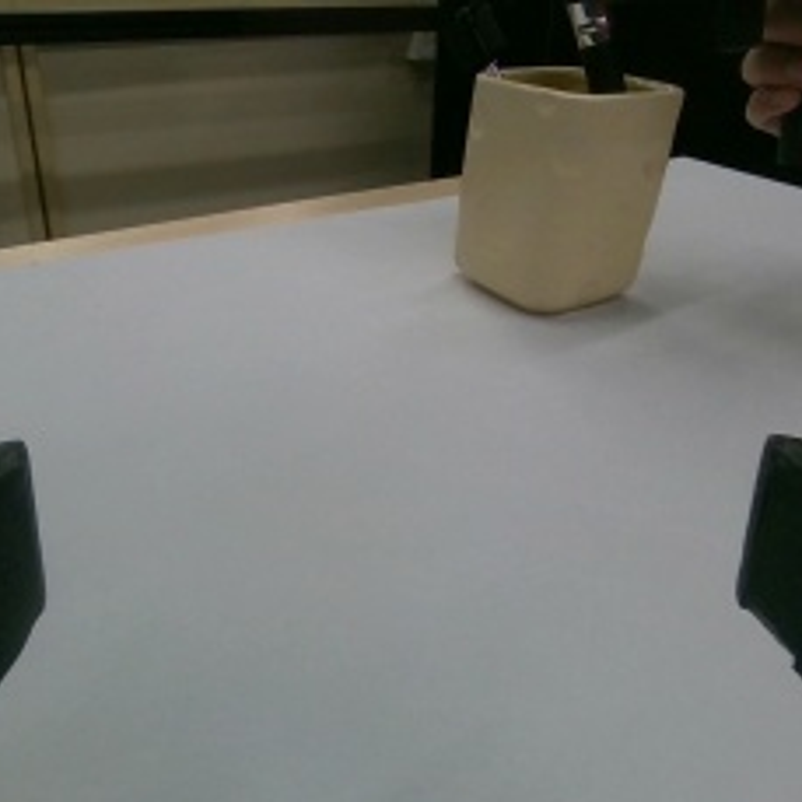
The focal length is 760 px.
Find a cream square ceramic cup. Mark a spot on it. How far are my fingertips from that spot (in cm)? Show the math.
Where the fingertips would meet: at (381, 471), depth ≈ 11.4 cm
Cream square ceramic cup: at (569, 148), depth ≈ 34.6 cm
Forward = object depth − fingertip depth = 34.6 − 11.4 = 23.2 cm
Right of the fingertips ≈ 10.6 cm
Down from the fingertips ≈ -13.2 cm
Straight-line distance = √(forward² + right² + down²) = √(23.2² + 10.6² + (-13.2)²) = 28.7 cm
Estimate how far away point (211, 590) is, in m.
0.226
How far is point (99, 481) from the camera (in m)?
0.269
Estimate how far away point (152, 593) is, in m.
0.225
